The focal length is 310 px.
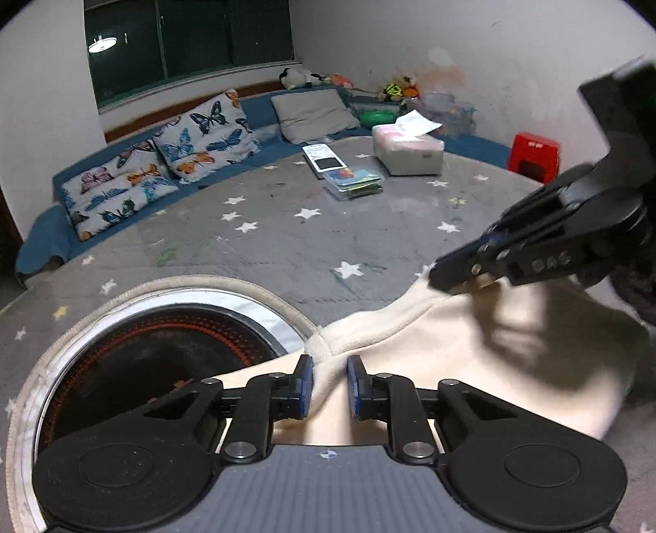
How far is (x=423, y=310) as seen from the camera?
0.642 feet

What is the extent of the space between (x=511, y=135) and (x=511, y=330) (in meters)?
2.102

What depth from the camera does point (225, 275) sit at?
0.268 m

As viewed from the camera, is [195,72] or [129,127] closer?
[129,127]

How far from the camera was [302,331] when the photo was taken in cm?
21.3

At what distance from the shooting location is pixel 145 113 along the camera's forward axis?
1.687m

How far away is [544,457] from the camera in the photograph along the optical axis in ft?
0.156

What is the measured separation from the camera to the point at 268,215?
35.1cm

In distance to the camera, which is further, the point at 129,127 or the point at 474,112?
the point at 474,112

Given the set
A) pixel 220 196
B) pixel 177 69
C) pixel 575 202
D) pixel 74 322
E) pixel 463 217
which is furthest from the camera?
pixel 177 69

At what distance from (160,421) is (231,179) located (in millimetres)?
478

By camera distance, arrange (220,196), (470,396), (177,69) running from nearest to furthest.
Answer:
(470,396) < (220,196) < (177,69)

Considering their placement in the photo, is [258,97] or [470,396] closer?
[470,396]

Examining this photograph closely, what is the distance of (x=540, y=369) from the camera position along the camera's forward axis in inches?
6.23

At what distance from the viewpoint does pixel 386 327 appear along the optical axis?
18.7cm

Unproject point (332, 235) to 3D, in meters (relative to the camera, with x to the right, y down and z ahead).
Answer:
(0.002, -0.052, 0.303)

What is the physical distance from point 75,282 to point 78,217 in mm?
1338

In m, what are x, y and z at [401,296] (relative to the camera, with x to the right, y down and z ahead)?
(0.054, 0.007, 0.227)

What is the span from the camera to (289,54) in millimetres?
2495

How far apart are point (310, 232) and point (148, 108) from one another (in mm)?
2320

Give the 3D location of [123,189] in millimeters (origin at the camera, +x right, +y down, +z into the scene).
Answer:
(-1094, -519, 1283)

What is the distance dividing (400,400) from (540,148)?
6.016 ft

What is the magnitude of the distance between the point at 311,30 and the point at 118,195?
244.1 centimetres
